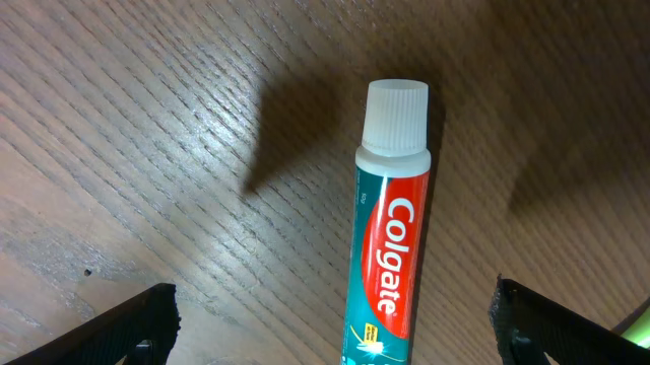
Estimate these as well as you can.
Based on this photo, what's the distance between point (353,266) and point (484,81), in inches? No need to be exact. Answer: 3 in
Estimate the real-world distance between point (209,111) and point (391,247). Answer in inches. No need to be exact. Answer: 3 in
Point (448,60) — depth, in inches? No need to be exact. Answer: 4 in
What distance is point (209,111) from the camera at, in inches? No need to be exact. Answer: 4 in
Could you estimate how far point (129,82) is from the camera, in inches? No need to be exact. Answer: 4 in
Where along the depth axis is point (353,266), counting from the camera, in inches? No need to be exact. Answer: 4 in
